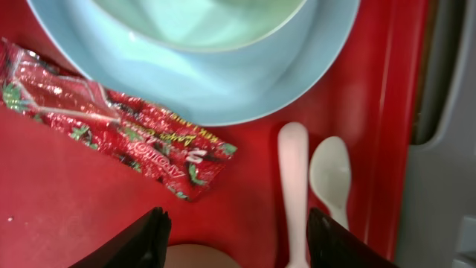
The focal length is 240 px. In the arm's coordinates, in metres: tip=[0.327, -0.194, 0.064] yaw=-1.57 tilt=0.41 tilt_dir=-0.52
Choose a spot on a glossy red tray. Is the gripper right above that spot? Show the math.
Glossy red tray: at (75, 196)
Spot straight below the gripper: (216, 176)
Error right in the picture ≈ -0.088 m
Error up in the picture ≈ -0.012 m
Picture right, in the arm's axes = (cos(yaw), sin(yaw)) = (cos(-1.57), sin(-1.57)) = (0.001, -1.000)
Picture up, in the arm's axes = (-sin(yaw), cos(yaw)) = (1.000, 0.001)
Move = error right * picture right + error up * picture up = -0.088 * (0.001, -1.000) + (-0.012) * (1.000, 0.001) = (-0.012, 0.088) m
Goal = tip + move = (0.327, -0.194) + (-0.012, 0.088) = (0.315, -0.106) m
Distance to move = sqrt((-0.012)^2 + 0.088^2) = 0.089 m
Lined up (within 0.02 m)? 0.089 >= 0.02, so no
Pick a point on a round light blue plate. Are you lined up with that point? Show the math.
Round light blue plate: at (222, 110)
Spot straight below the gripper: (216, 176)
Error right in the picture ≈ 0.004 m
Error up in the picture ≈ 0.043 m
Picture right, in the arm's axes = (cos(yaw), sin(yaw)) = (cos(-1.57), sin(-1.57)) = (0.001, -1.000)
Picture up, in the arm's axes = (-sin(yaw), cos(yaw)) = (1.000, 0.001)
Move = error right * picture right + error up * picture up = 0.004 * (0.001, -1.000) + 0.043 * (1.000, 0.001) = (0.043, -0.004) m
Goal = tip + move = (0.327, -0.194) + (0.043, -0.004) = (0.370, -0.198) m
Distance to move = sqrt(0.043^2 + (-0.004)^2) = 0.043 m
Lined up (within 0.02 m)? 0.043 >= 0.02, so no
